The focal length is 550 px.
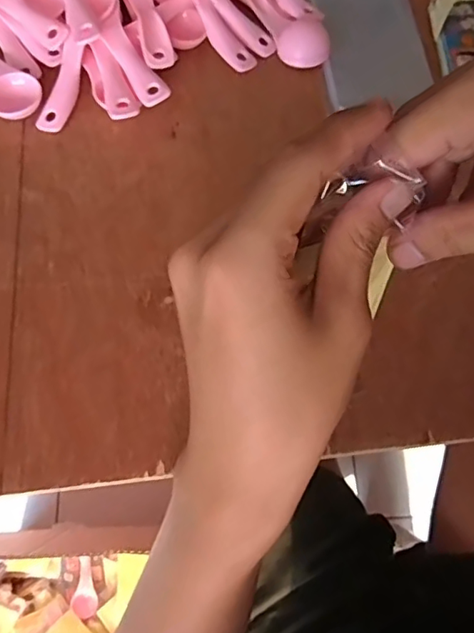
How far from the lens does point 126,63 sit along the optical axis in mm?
359

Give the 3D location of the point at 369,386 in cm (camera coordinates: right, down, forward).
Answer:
(7.0, 3.7, 29.6)

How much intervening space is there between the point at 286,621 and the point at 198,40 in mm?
444

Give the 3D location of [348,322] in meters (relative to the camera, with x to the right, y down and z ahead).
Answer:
(0.038, 0.002, 0.187)

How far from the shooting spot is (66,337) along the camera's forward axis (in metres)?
0.308

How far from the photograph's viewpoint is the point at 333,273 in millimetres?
191

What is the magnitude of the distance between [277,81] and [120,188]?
0.449 ft

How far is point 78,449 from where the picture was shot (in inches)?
11.08

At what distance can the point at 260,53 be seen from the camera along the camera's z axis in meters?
0.388

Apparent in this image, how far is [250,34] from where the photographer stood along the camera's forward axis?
0.389m

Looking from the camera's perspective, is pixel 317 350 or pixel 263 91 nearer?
pixel 317 350

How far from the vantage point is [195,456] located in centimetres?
20.5

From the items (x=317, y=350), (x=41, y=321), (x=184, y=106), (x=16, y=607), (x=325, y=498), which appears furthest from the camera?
(x=16, y=607)

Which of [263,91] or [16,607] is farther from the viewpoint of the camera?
[16,607]

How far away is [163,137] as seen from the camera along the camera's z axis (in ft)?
1.196

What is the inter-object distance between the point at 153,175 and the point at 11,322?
0.126 metres

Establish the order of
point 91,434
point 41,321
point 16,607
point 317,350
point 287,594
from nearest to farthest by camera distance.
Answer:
point 317,350, point 91,434, point 41,321, point 287,594, point 16,607

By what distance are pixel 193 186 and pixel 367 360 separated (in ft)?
0.502

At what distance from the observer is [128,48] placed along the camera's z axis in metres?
0.362

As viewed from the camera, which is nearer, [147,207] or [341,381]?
[341,381]

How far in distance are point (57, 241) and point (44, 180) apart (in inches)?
1.91

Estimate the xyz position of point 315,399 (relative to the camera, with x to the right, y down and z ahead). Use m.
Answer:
(0.025, 0.027, 0.181)

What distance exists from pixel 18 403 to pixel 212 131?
21.0 centimetres
